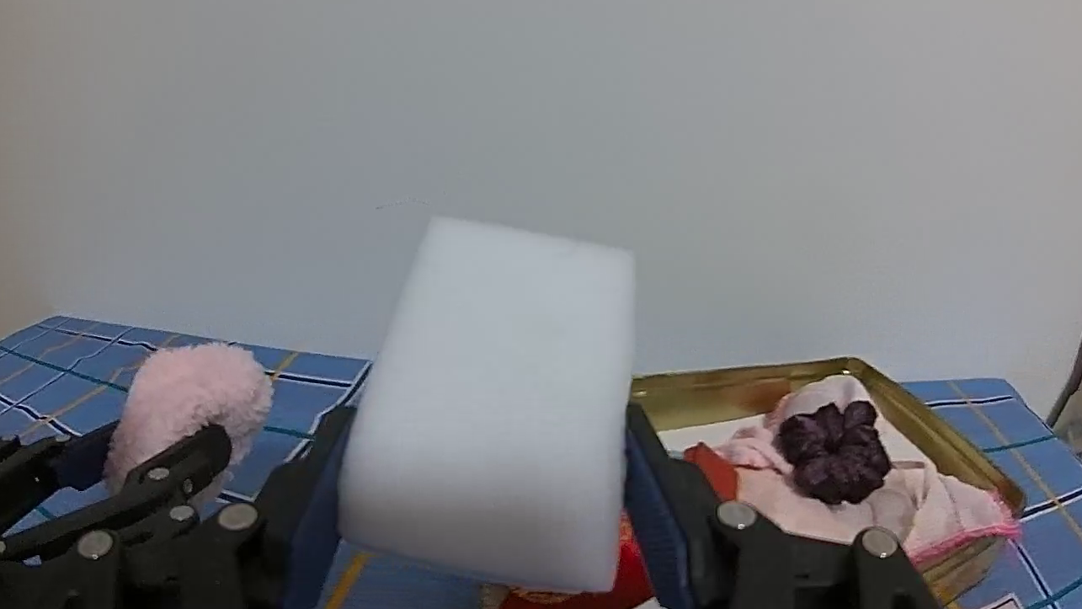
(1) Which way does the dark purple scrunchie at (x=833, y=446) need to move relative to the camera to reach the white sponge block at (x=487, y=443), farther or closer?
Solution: closer
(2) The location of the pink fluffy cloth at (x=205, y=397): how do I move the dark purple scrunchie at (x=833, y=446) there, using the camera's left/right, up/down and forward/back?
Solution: 27.5 centimeters to the left, 2.8 centimeters up, 0.3 centimeters back
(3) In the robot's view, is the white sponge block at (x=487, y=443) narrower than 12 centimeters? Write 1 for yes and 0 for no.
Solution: 1
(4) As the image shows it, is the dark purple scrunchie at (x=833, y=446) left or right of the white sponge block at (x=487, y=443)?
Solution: right
